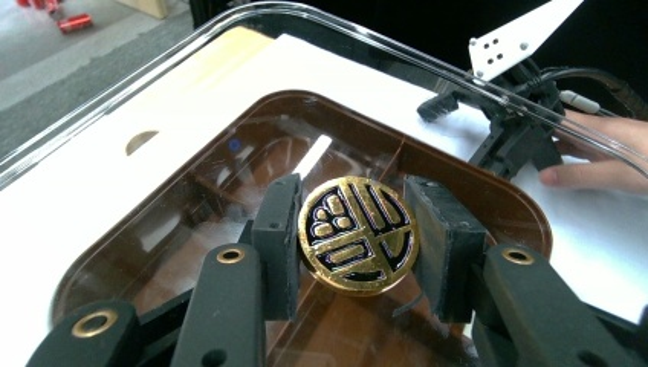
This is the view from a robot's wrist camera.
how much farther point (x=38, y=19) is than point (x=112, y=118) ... 50.1 inches
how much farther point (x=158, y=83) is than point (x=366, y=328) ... 5.9 inches
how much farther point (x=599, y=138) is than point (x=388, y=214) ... 6.8 inches
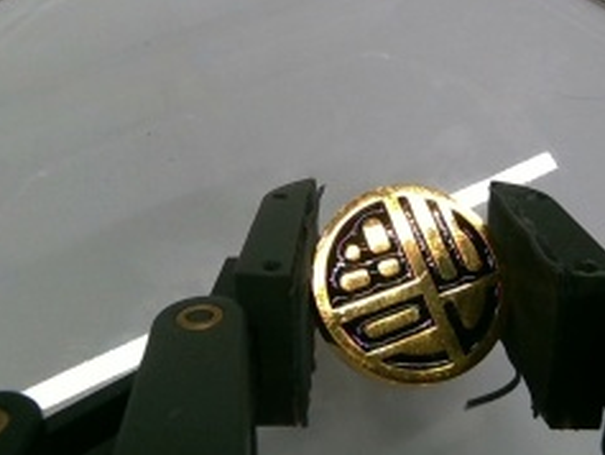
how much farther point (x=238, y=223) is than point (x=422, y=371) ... 1.8 inches
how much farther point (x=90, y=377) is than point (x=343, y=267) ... 1.0 inches
